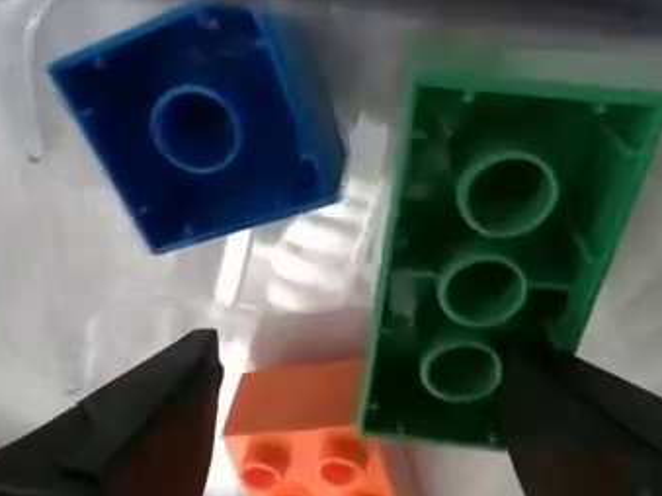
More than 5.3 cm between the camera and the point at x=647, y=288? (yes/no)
Yes
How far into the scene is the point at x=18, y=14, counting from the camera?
Around 11.3 cm
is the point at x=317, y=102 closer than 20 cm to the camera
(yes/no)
Yes
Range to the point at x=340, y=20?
Around 10.6 cm
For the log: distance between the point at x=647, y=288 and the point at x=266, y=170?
Around 7.8 cm
